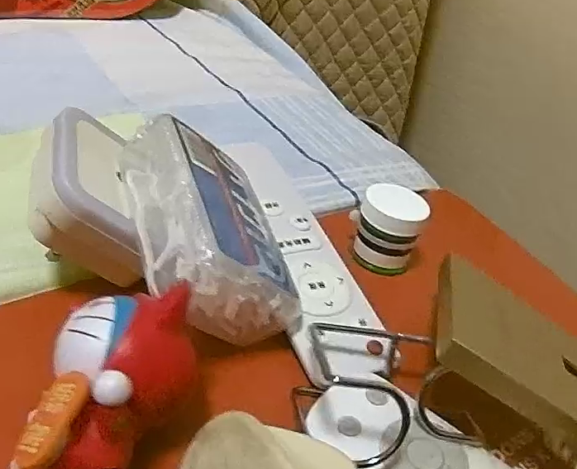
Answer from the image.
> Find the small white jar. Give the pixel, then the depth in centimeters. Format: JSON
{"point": [392, 228], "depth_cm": 27.5}
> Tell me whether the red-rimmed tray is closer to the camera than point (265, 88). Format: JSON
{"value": null}
